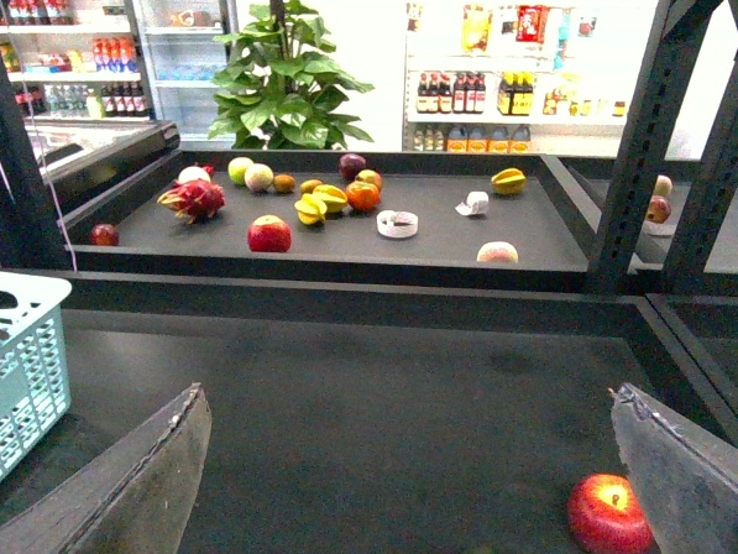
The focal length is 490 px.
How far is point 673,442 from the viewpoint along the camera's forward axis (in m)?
0.08

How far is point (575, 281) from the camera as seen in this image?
867 millimetres

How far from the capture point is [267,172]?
1404 millimetres

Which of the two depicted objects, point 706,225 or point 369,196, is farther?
point 369,196

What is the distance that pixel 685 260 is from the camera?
799 mm

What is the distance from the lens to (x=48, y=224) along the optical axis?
2.938ft

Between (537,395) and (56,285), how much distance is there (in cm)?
64.7

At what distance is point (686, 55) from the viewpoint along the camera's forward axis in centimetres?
63.9

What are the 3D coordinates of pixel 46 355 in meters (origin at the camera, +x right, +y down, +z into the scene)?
(-0.382, 0.093, 0.570)

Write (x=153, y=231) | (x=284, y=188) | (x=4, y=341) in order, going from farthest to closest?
1. (x=284, y=188)
2. (x=153, y=231)
3. (x=4, y=341)

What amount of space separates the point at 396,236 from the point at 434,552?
737mm

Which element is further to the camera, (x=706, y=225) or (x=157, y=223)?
(x=157, y=223)

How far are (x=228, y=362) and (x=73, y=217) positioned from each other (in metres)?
0.58

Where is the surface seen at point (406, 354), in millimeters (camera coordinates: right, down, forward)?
(58, 121, 772)

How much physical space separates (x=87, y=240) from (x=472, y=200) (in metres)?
0.90

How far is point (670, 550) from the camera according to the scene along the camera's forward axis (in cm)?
8.4

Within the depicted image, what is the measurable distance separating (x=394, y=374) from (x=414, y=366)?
36mm

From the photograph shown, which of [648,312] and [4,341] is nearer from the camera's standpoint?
[4,341]

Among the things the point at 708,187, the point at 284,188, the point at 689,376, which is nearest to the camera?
the point at 689,376

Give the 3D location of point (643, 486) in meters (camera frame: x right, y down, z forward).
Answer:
(0.050, 0.039, 0.090)

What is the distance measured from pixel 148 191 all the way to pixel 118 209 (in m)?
0.16

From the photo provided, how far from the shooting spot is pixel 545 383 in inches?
28.23

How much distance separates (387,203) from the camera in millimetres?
1307
